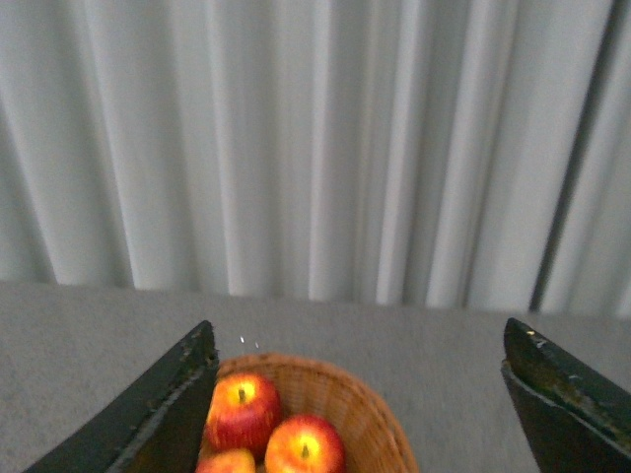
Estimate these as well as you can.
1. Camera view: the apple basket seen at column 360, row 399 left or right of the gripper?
right
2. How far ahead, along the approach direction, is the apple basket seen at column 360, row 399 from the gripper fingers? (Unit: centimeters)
16.5 centimeters
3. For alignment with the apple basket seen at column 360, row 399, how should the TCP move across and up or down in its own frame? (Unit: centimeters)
3.4 centimeters to the right, 23.9 centimeters down
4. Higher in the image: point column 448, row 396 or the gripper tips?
the gripper tips
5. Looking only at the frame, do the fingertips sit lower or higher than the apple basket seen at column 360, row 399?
higher
